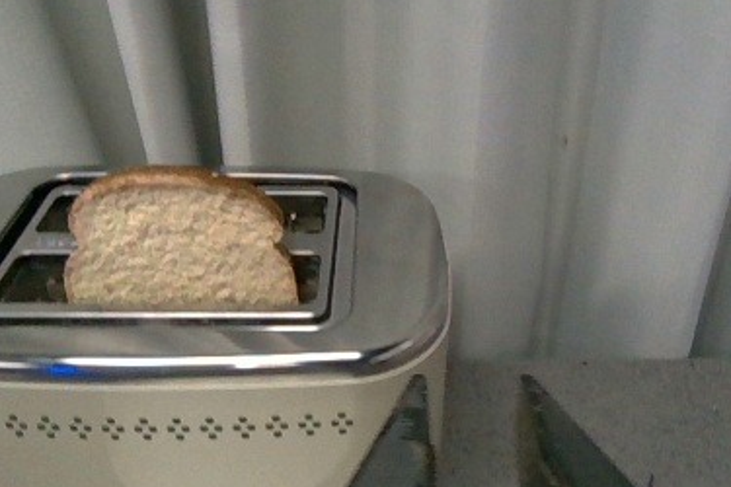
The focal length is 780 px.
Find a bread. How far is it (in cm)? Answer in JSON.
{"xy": [180, 244], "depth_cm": 33.8}
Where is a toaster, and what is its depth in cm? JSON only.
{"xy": [154, 388], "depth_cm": 30.3}
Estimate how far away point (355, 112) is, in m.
0.54
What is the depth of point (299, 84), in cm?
50.2
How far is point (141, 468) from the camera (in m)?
0.33
